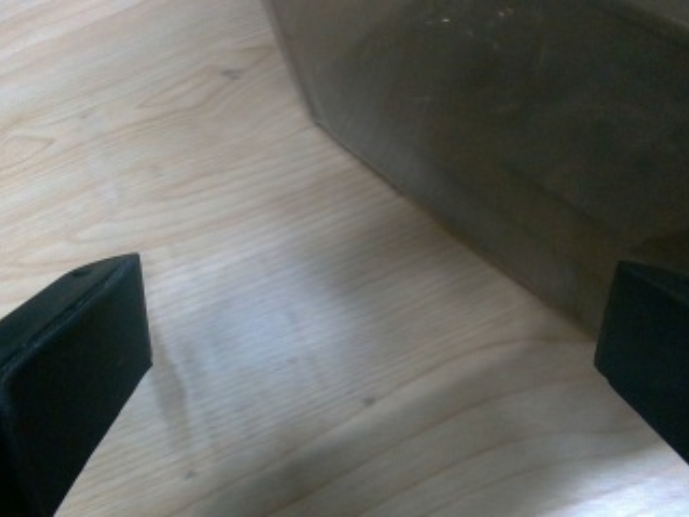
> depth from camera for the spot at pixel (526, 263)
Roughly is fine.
~5 inches
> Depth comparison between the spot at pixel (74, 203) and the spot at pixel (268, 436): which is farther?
The spot at pixel (74, 203)
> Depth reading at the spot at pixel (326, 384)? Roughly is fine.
~5 inches
